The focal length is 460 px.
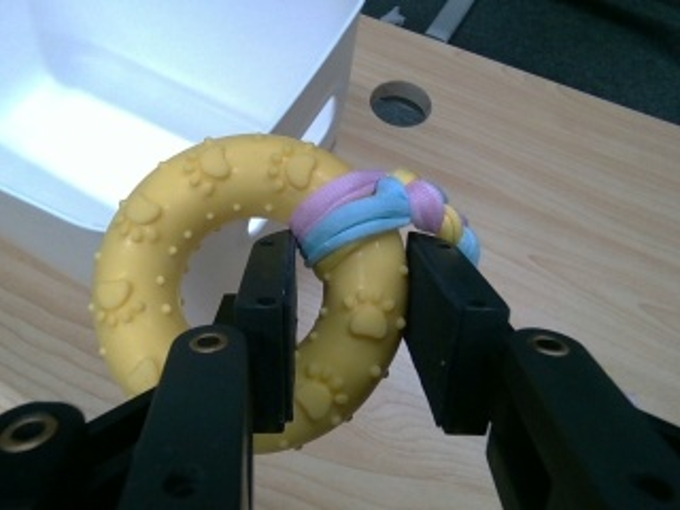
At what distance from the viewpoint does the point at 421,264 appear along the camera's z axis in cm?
9.0

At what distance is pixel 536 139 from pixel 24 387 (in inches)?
15.42

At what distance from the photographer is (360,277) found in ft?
0.308

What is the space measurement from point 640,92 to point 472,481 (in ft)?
4.562

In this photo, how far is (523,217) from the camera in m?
0.335

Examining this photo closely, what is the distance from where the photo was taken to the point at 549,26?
1376mm

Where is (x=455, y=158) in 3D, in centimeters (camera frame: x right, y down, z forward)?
(8.7, -7.3, 35.4)

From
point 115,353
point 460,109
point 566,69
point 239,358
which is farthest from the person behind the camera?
point 566,69

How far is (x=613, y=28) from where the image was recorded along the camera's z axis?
139.3 cm

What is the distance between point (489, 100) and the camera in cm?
38.3

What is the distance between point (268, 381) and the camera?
76 mm

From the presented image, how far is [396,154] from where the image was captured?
0.351m

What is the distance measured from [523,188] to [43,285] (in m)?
0.337

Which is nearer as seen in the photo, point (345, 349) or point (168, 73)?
point (345, 349)

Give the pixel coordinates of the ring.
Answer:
[230,287]

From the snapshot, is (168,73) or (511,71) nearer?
(168,73)

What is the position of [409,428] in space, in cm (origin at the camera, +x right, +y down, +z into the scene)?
(3.9, 9.9, 26.5)

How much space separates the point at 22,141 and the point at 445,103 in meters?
0.322
